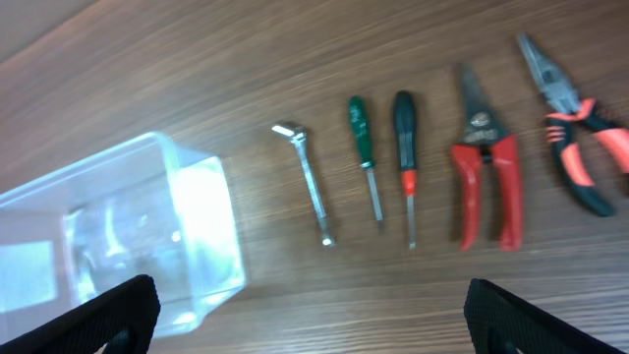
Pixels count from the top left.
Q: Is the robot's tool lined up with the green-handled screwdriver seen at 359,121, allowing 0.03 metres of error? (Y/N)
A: N
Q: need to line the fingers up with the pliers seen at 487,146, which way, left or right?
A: right
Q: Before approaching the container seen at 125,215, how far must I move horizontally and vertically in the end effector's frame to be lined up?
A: 0.254 metres left; 0.156 metres down
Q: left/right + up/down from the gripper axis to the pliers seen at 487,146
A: 0.154 metres right; 0.021 metres down
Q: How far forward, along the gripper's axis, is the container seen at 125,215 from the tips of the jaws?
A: about 0.294 metres
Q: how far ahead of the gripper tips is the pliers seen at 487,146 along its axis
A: about 0.194 metres
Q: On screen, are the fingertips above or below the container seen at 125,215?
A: below
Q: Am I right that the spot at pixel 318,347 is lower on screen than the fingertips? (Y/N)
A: Y
